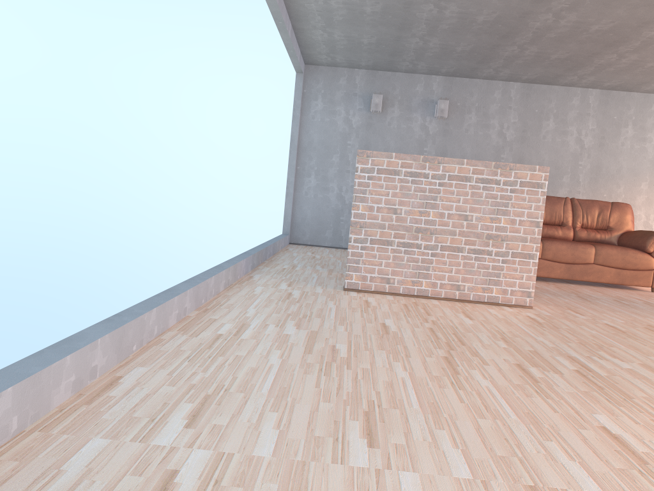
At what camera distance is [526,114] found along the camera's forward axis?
7673 mm

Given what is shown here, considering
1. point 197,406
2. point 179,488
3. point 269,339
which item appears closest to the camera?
point 179,488

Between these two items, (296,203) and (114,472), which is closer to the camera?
(114,472)

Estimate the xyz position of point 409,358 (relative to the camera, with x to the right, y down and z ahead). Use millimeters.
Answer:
(367, 505, 2535)

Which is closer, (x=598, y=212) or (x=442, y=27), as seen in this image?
(x=442, y=27)

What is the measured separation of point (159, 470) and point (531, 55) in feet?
20.5

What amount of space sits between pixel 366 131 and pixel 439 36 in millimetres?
2059

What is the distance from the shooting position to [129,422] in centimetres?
159

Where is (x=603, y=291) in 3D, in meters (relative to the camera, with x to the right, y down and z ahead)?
(2.79, 0.47, 5.72)

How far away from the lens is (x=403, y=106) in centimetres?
773

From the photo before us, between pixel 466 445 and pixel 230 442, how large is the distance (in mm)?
676

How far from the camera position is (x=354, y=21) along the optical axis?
569 cm

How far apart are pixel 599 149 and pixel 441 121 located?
7.12ft

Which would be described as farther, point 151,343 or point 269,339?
point 269,339

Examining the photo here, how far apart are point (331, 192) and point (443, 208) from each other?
3.78m

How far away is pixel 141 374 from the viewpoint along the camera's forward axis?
1999mm

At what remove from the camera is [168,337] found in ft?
8.26

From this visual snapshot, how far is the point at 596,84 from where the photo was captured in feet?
24.2

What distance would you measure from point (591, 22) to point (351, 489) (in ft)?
16.8

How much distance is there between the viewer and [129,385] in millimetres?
1876

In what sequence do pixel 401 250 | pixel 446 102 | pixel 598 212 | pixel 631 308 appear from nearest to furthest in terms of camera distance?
pixel 401 250 < pixel 631 308 < pixel 598 212 < pixel 446 102

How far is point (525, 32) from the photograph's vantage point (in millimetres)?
5559

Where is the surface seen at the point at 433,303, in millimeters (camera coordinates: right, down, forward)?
(770, 416, 4075)
